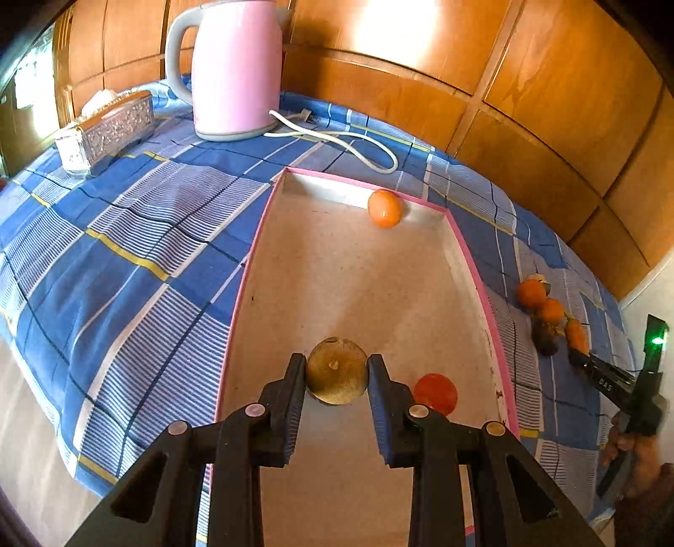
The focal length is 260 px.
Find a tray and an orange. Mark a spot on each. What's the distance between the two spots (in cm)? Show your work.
Tray: at (403, 291), depth ≈ 21.7 cm
Orange: at (384, 208), depth ≈ 24.1 cm
Offset across the image ≈ 8.2 cm
Depth offset = 24.1 − 21.7 = 2.4 cm
Straight-line distance = √(offset across the image² + depth offset²) = √(8.2² + 2.4²) = 8.5 cm
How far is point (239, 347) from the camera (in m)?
0.146
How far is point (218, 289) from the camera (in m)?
0.180
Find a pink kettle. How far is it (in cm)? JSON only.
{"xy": [235, 91], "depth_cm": 26.7}
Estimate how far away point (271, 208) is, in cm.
20.6
